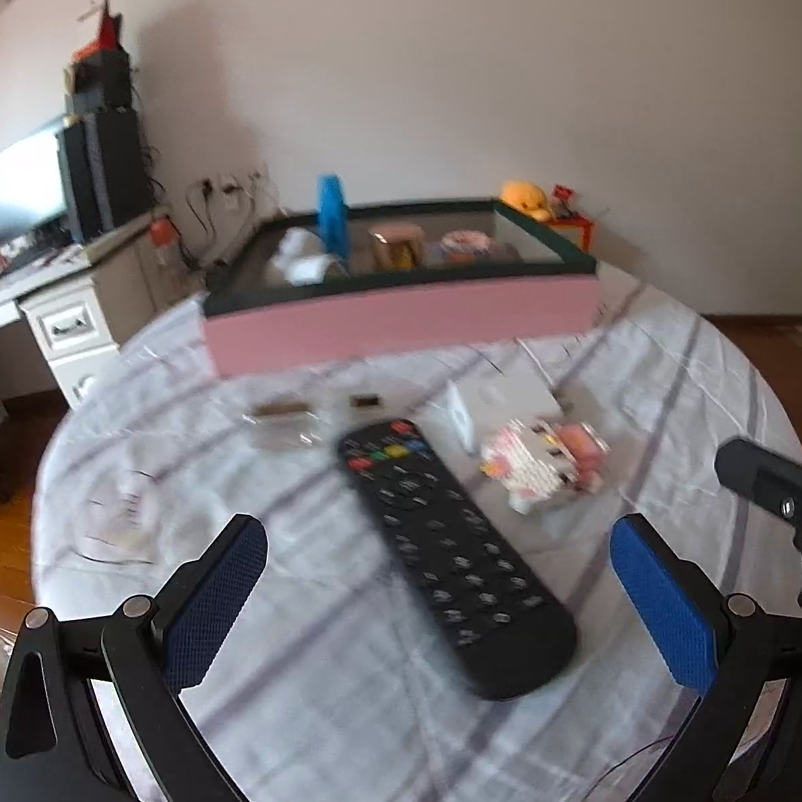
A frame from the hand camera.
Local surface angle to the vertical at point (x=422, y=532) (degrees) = 83
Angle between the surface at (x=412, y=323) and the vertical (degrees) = 1
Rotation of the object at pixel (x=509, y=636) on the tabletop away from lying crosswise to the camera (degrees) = 66
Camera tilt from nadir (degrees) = 53
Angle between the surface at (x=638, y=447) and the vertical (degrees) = 90
